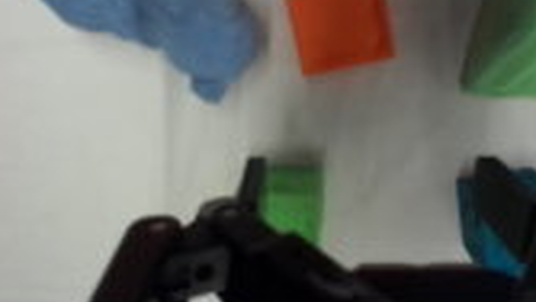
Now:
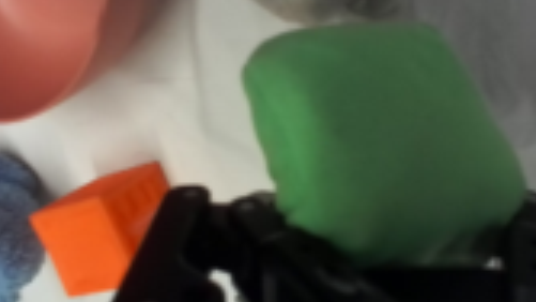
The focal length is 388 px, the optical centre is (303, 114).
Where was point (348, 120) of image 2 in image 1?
out of view
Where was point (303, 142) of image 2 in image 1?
out of view
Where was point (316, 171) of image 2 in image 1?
out of view
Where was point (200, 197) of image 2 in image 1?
on the gripper
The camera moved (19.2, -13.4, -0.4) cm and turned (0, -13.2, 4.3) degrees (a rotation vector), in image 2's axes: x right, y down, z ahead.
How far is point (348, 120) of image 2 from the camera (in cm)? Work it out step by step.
In image 1: out of view, so can't triangulate
Estimated depth ≈ 10.6 cm
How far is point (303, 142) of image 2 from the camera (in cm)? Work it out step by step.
In image 1: out of view, so can't triangulate
Estimated depth ≈ 10.4 cm
